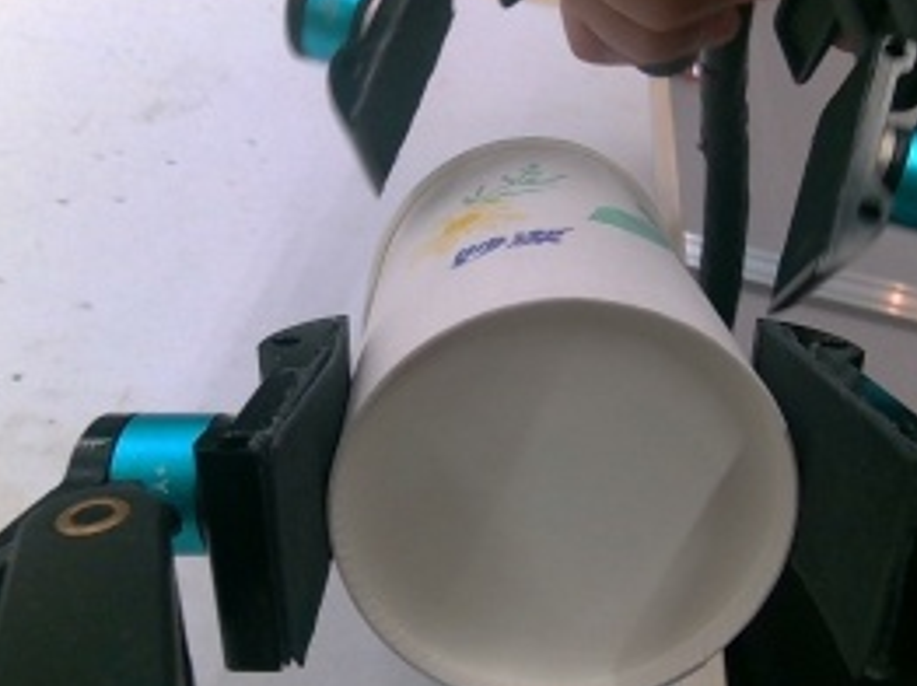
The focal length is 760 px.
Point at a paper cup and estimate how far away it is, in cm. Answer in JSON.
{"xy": [561, 484], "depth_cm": 8.5}
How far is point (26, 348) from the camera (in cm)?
23.3
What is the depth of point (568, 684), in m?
0.092
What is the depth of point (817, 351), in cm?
9.6
